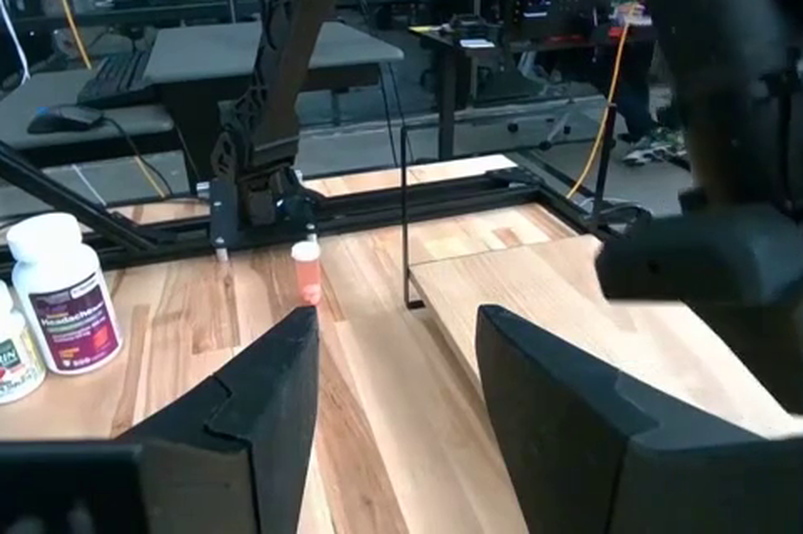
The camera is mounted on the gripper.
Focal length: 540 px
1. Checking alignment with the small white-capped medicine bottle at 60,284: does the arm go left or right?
left
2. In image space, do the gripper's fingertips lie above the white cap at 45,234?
no
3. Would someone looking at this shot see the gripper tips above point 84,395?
yes
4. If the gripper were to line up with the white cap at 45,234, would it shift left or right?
left
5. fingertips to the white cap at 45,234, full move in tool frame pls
10.0 inches left, 3.6 inches down, 11.8 inches forward
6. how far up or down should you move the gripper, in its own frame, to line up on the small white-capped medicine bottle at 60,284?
5.1 inches down
